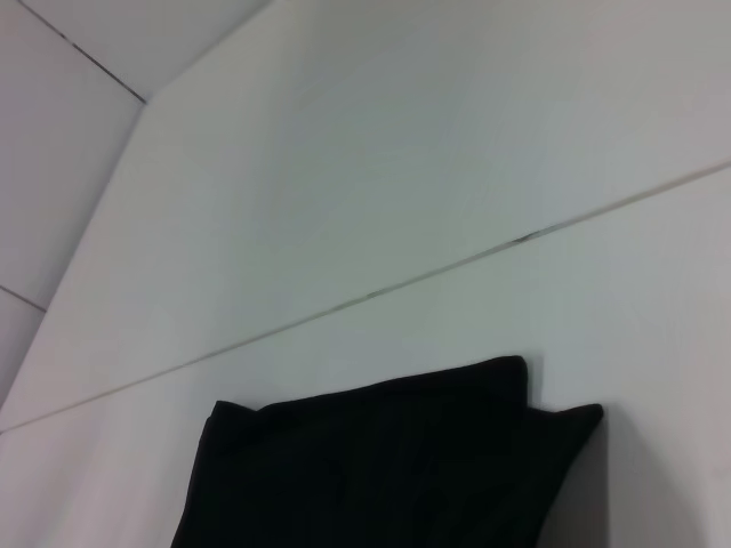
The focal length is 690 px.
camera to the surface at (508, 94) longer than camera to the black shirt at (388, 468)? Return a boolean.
True

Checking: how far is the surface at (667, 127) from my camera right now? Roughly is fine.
Close to 36 centimeters.

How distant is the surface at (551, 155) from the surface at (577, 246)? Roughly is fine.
Roughly 8 centimeters in a straight line.

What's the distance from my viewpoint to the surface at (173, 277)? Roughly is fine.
The surface at (173, 277) sits about 69 centimeters away.

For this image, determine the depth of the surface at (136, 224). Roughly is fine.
84 centimeters.

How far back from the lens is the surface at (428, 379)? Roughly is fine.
About 38 centimeters.

